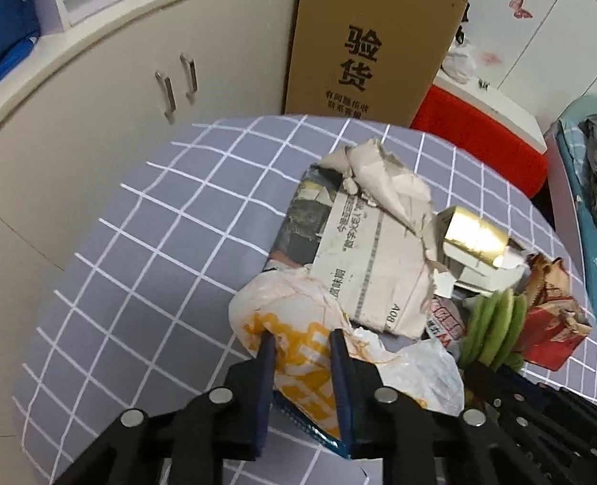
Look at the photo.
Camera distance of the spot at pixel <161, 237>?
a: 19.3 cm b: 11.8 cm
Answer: a: 19.3 cm
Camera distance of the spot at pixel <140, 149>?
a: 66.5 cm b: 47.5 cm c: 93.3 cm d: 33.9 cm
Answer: b: 47.5 cm
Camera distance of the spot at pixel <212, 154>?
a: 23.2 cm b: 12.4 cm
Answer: a: 23.2 cm
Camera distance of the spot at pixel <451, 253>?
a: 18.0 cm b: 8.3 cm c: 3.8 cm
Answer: a: 18.0 cm
